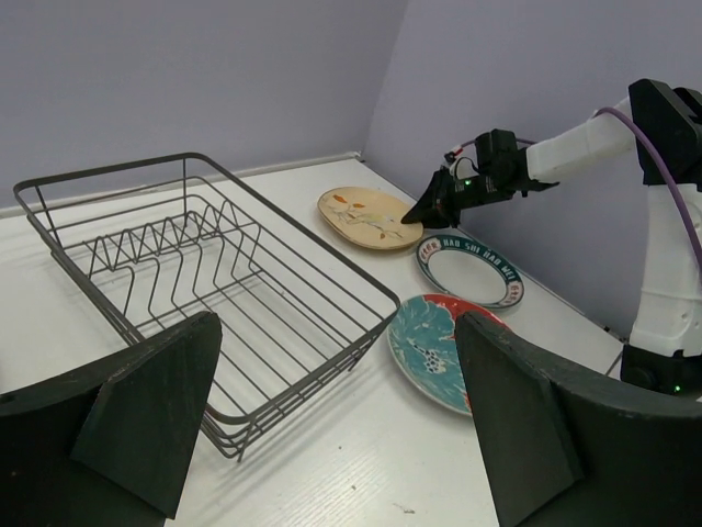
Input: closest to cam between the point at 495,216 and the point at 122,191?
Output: The point at 122,191
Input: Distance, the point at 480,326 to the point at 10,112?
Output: 68.6cm
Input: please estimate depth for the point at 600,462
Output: 6.3cm
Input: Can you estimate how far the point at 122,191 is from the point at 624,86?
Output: 83.5cm
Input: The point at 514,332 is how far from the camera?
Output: 68.5cm
